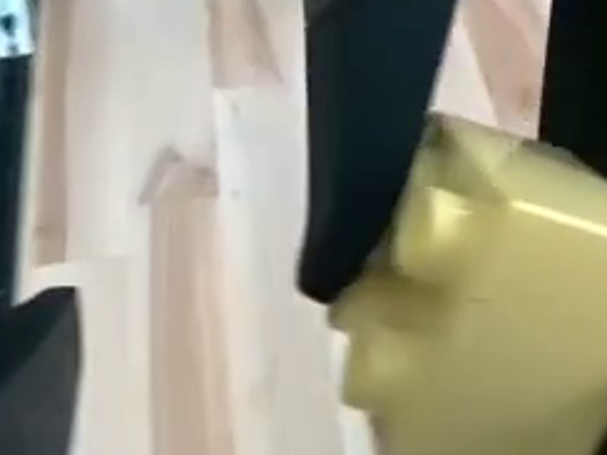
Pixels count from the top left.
Query: Work out how far the spot at (401,282) is from the camera's viewpoint.
Result: 8.4 cm
Query: At what distance from the camera does the spot at (488,108) appear?
Result: 39.7 cm
Query: Is the spot at (543,28) or the spot at (93,366) the nearer one?
Result: the spot at (93,366)
